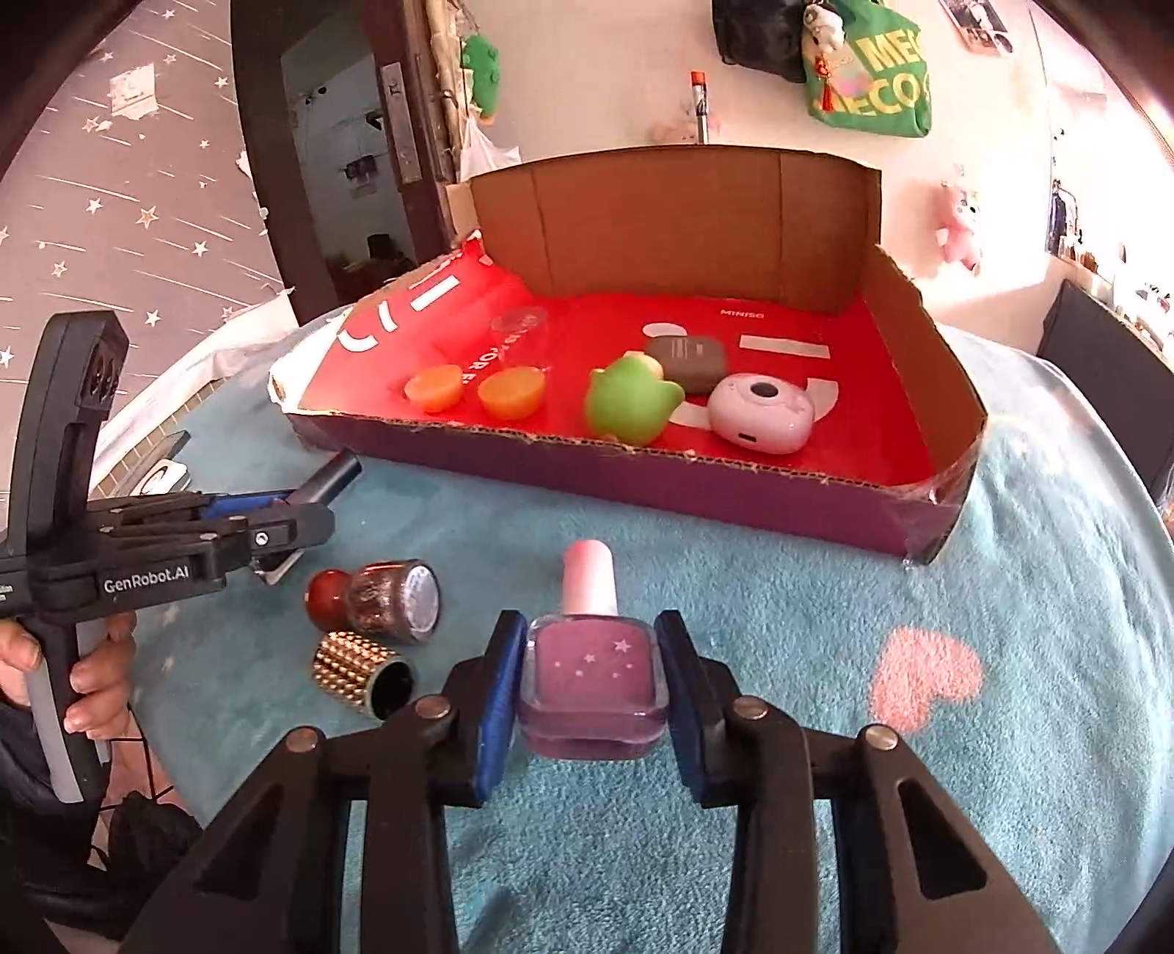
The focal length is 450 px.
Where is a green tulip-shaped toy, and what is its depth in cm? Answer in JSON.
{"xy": [629, 402], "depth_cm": 19.2}
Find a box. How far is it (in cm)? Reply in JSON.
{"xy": [735, 243], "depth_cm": 29.9}
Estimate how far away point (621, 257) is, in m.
0.345
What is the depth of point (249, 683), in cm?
14.0
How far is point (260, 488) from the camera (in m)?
0.241
